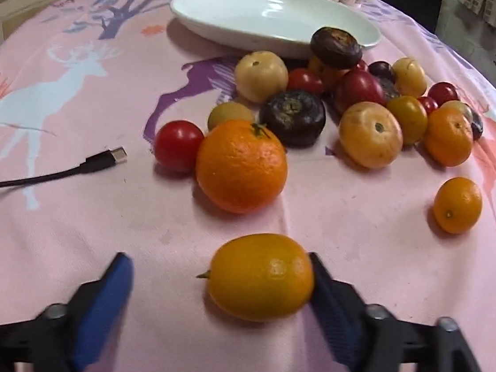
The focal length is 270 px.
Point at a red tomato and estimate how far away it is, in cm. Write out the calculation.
Pixel: (179, 146)
Edges: (167, 173), (185, 120)
Size in pixels = √((185 − 167)² + (173 − 120)²) = 56 px
Real size ≈ 3.0 cm
Distance from the camera = focal length × real size / size in pixels = 270 × 3.0 / 56 = 14.5 cm
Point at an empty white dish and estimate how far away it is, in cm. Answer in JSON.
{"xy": [272, 11], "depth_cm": 32.8}
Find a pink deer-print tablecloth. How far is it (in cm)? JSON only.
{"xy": [42, 250], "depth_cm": 11.9}
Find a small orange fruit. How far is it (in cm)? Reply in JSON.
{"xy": [261, 277], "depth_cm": 9.2}
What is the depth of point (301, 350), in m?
0.096
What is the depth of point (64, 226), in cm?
12.9
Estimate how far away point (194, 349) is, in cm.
9.7
